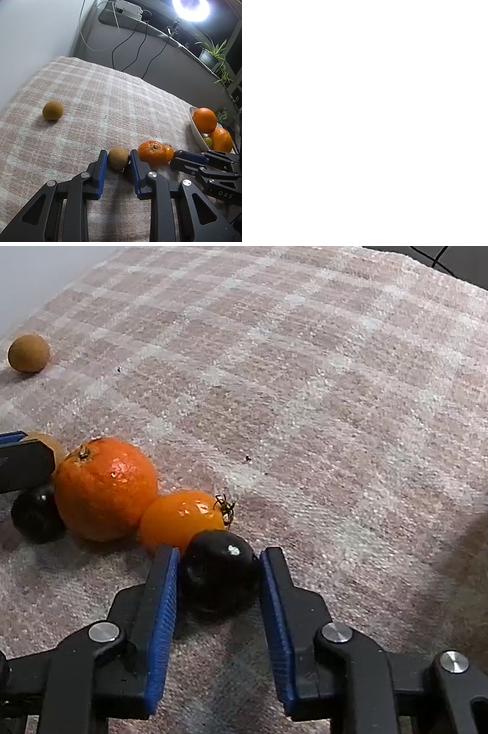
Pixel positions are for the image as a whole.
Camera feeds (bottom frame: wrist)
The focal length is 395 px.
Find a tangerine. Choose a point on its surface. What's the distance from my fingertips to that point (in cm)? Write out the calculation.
Where the fingertips would meet: pixel (217, 566), depth ≈ 12.9 cm
Tangerine: pixel (104, 488), depth ≈ 12.9 cm
Forward = object depth − fingertip depth = 12.9 − 12.9 = 0.0 cm
Right of the fingertips ≈ -3.8 cm
Down from the fingertips ≈ -2.7 cm
Straight-line distance = √(forward² + right² + down²) = √(0.0² + (-3.8)² + (-2.7)²) = 4.7 cm
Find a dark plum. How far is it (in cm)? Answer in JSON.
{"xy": [220, 579], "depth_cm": 10.8}
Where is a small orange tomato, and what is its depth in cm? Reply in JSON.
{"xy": [182, 518], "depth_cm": 12.6}
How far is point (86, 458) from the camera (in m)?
0.134
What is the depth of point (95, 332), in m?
0.243
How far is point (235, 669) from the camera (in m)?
0.107
